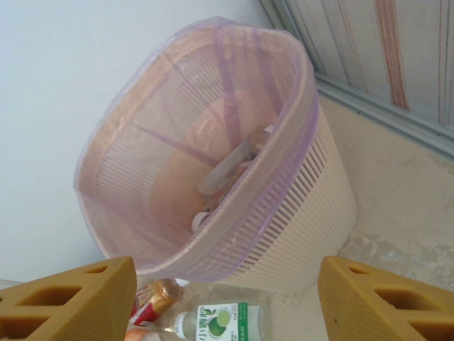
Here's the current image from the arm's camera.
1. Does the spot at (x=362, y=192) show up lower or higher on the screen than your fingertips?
The spot at (x=362, y=192) is higher in the 2D image.
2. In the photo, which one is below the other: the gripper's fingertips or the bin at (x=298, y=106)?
In the photo, the gripper's fingertips are below the bin at (x=298, y=106).
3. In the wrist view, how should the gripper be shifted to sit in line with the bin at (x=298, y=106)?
The end effector points straight at the bin after shifting 0.049 metres right and 0.024 metres up.
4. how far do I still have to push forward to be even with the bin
The forward offset of the bin from the gripper's fingertips along the gripper's axis is 0.125 metres.
